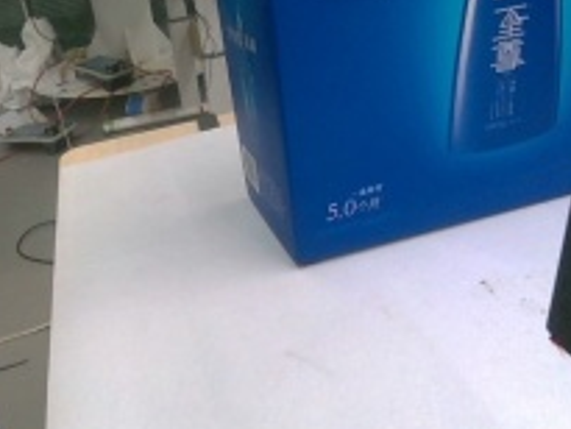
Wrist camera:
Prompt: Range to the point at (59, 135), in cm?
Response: 268.1 cm

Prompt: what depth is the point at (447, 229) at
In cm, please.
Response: 38.9 cm

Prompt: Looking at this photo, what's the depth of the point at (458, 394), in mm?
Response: 279 mm

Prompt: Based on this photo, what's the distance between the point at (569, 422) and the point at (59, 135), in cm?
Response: 271.7 cm

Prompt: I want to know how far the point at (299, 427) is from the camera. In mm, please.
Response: 271 mm

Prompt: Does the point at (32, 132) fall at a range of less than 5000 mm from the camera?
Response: Yes

